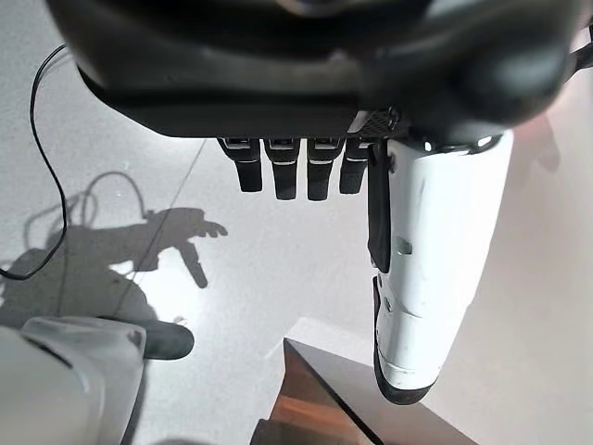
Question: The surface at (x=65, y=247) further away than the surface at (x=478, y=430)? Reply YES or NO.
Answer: NO.

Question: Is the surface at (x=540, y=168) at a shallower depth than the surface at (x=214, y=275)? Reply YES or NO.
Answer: NO.

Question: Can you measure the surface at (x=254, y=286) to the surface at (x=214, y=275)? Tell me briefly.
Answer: Best guess: 3.6 in.

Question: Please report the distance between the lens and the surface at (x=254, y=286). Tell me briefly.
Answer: 26.4 in or so.

